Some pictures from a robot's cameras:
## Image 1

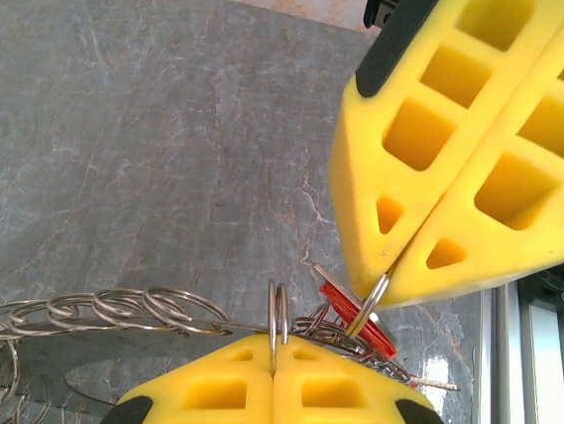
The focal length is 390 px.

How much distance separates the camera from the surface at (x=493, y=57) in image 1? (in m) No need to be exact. Maybe 0.07 m.
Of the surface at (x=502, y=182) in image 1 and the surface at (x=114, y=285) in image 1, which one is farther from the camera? The farther one is the surface at (x=114, y=285) in image 1.
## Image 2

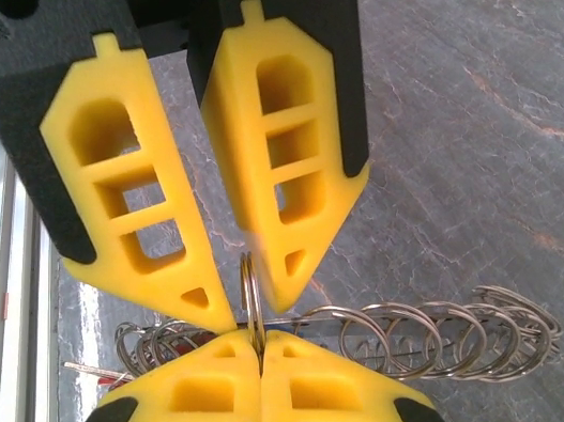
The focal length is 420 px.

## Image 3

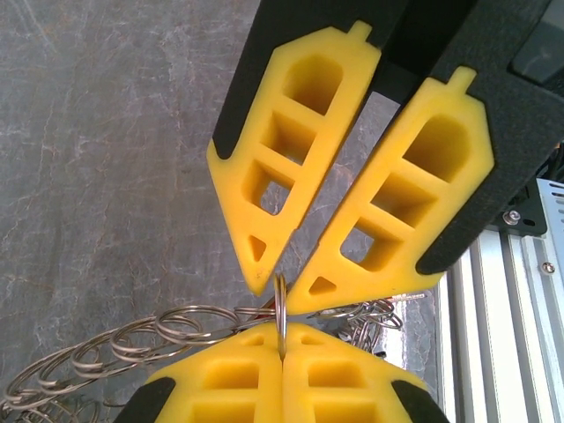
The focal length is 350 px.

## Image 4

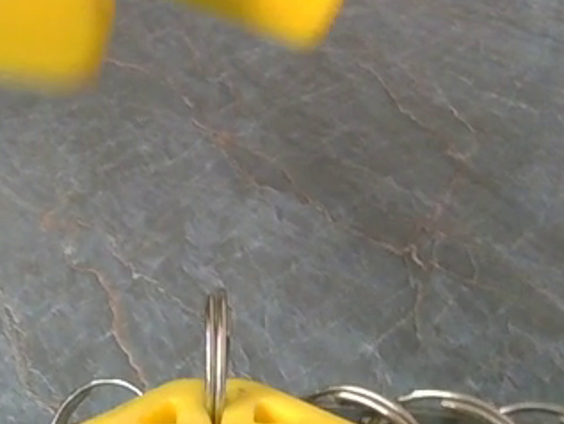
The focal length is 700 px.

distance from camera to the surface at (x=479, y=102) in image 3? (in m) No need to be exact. Approximately 0.06 m.
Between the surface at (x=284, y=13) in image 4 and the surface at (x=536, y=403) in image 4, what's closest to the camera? The surface at (x=284, y=13) in image 4.
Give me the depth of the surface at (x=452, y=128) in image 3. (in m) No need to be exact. The surface at (x=452, y=128) in image 3 sits about 0.07 m away.
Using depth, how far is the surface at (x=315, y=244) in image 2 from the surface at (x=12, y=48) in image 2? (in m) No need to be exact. About 0.07 m apart.
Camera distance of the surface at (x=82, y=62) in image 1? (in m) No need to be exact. It's about 0.46 m away.
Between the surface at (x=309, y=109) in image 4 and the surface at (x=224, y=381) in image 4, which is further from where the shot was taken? The surface at (x=309, y=109) in image 4, by depth.
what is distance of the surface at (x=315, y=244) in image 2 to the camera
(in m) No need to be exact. 0.09 m, roughly.
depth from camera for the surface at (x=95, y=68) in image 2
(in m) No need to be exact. Roughly 0.07 m from the viewpoint.
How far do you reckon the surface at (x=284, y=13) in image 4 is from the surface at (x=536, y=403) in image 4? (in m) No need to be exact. roughly 0.19 m
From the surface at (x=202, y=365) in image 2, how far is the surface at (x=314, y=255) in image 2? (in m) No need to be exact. approx 0.03 m
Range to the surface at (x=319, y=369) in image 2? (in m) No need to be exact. It's 0.07 m away.
